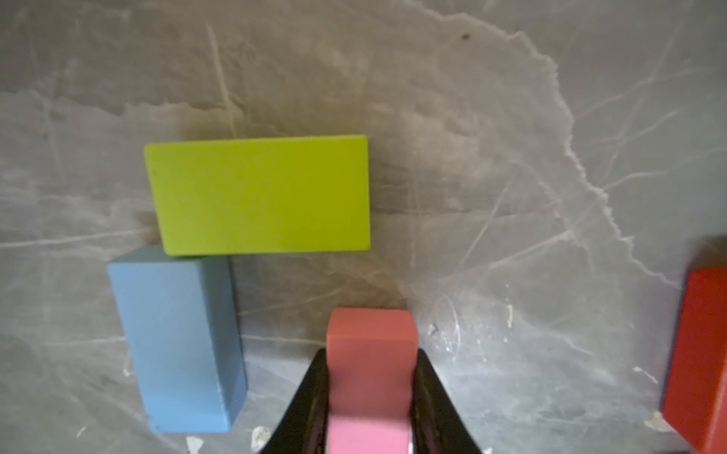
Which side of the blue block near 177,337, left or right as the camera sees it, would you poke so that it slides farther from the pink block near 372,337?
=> right
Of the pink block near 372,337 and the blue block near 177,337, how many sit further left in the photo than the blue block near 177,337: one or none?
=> none
